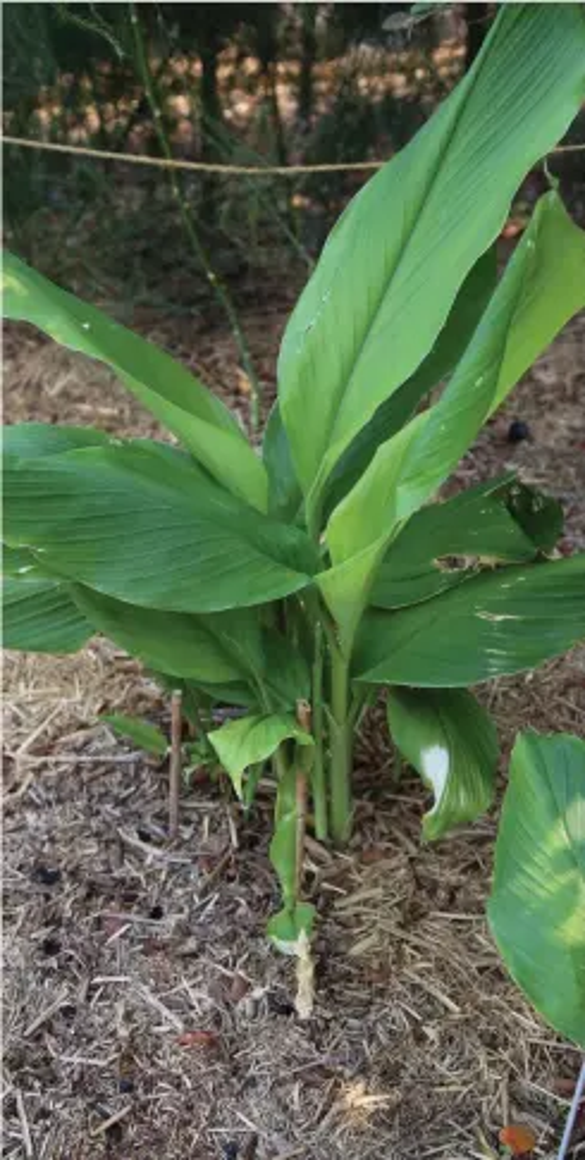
Could you check if the wooden stake seen at [302, 798] is closer to the camera than 2 meters?
yes
what is distance of the thin support stake seen at [175, 760] to the camera
Answer in a sentence.
I'd say 1.87 meters.
Along the viewing direction, how far away is the leaf blade seen at [447, 753]? Tell me briefly.
Maybe 1.69 meters.
